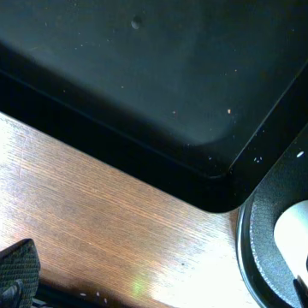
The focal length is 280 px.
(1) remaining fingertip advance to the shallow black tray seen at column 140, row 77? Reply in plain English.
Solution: Projected onto the approach axis, the distance from the fingertips to the shallow black tray seen at column 140, row 77 comes to 152mm.
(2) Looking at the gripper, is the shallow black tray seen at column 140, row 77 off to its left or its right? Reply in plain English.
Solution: For alignment with the shallow black tray seen at column 140, row 77, the direction of travel is left.
